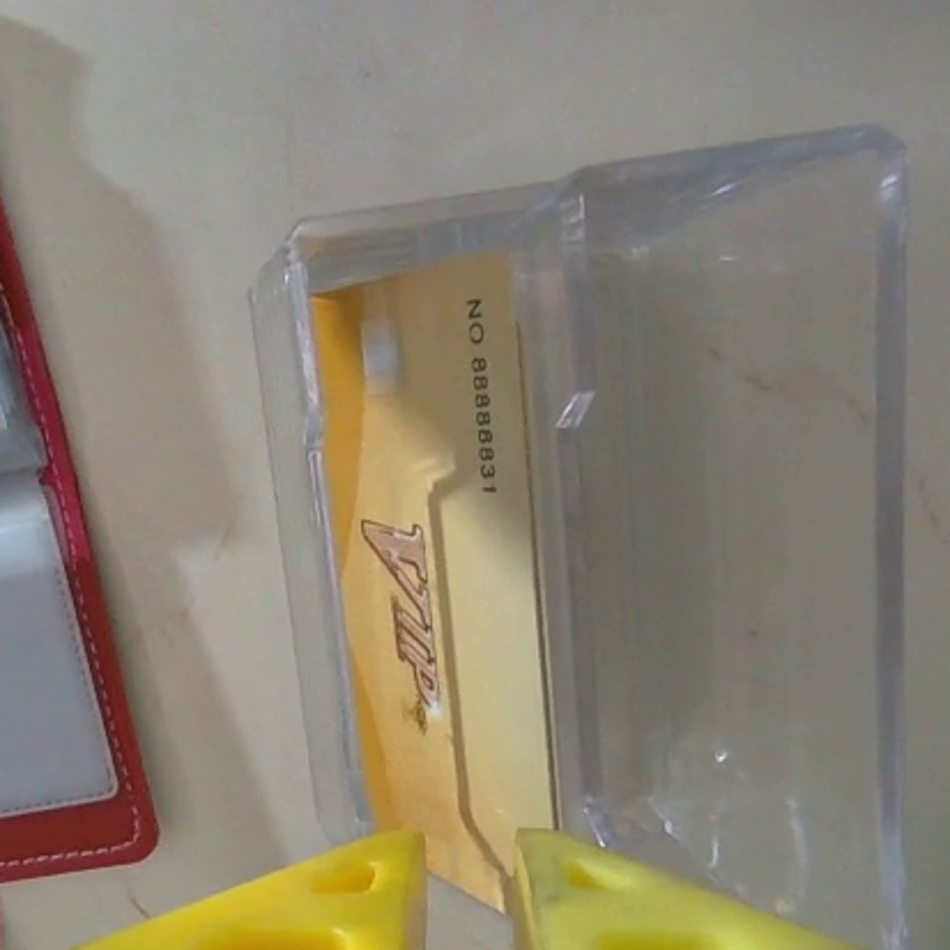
Given the gripper's current pointing direction, how far ahead of the fingertips is the tan credit card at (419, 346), in inches? Digits only.
2.1

Measure the sideways offset of the tan credit card from the jaws. I need it in inches. Digits only. Count right as positive.
-0.3

Along the gripper frame's vertical axis, how far is the tan credit card from where the gripper points, in inches? Digits only. Use signs: + is up.
+1.6

